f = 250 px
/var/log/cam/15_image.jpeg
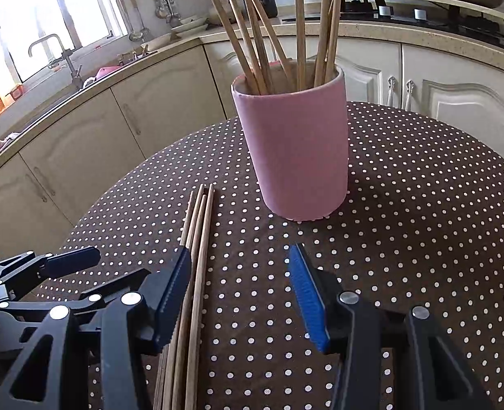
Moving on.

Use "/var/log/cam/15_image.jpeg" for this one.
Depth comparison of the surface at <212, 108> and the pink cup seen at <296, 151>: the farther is the surface at <212, 108>.
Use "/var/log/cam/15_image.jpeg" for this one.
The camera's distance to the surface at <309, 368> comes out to 4.9 inches.
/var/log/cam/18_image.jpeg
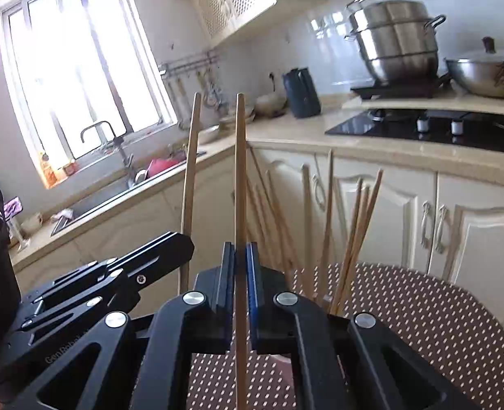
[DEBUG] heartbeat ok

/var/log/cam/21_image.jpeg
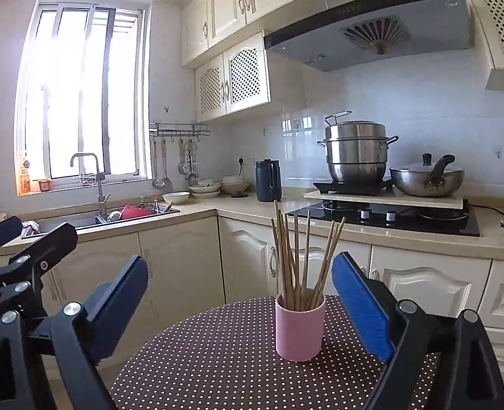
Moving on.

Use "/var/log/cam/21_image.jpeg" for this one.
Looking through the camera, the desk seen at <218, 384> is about 12.4 inches away.
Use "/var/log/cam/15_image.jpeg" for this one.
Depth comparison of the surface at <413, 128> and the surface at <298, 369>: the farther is the surface at <413, 128>.
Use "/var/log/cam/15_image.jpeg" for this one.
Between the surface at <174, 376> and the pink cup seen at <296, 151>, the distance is 6.7 inches.
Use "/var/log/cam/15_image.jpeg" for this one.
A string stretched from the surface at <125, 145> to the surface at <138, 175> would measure 26.5 inches.
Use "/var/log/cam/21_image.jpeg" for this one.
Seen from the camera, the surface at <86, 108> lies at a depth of 51.7 inches.
